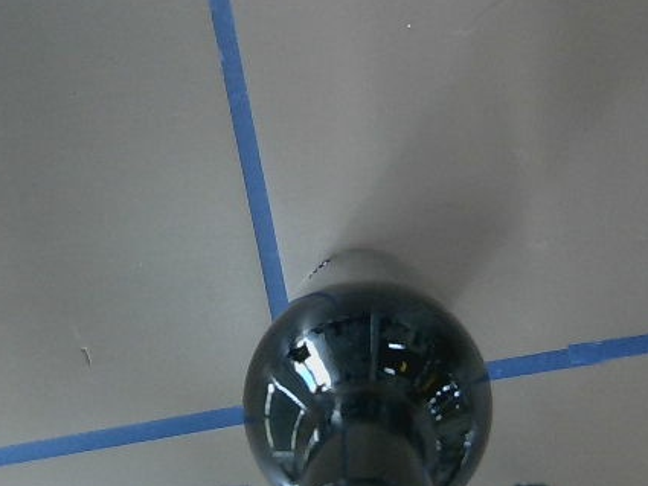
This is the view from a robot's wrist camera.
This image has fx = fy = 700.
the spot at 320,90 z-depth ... 344 mm
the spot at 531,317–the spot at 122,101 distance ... 229 mm
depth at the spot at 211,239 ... 354 mm
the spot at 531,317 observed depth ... 347 mm
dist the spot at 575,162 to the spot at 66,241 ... 255 mm
